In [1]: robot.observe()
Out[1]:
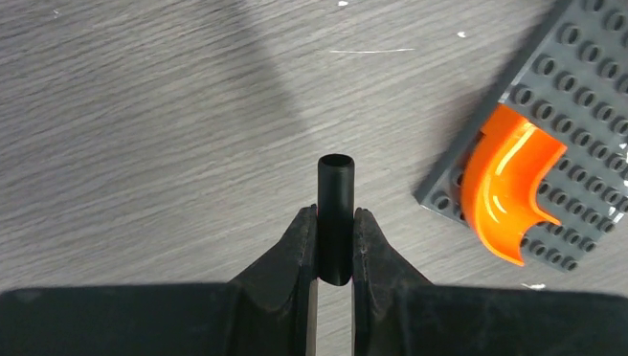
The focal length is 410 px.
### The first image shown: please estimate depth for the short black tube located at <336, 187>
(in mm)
Looks like 119 mm.

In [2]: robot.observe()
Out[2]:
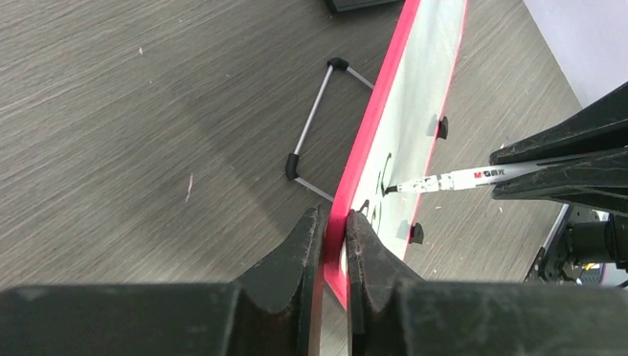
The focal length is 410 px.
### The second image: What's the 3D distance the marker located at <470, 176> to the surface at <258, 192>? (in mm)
I'd say 224 mm.

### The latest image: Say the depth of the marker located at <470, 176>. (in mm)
It's roughly 205 mm from the lens.

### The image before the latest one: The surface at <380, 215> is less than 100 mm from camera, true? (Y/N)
N

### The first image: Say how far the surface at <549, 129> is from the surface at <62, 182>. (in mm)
Straight line: 228 mm.

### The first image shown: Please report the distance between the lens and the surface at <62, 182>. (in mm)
The depth is 184 mm.

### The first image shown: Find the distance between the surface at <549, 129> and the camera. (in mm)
Maybe 200 mm.

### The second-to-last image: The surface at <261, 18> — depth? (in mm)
Approximately 163 mm.

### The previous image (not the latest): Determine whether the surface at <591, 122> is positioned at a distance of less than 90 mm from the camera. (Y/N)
N

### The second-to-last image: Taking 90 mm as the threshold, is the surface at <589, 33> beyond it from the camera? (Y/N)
Y

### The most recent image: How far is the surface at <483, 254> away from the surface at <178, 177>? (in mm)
That's roughly 391 mm.

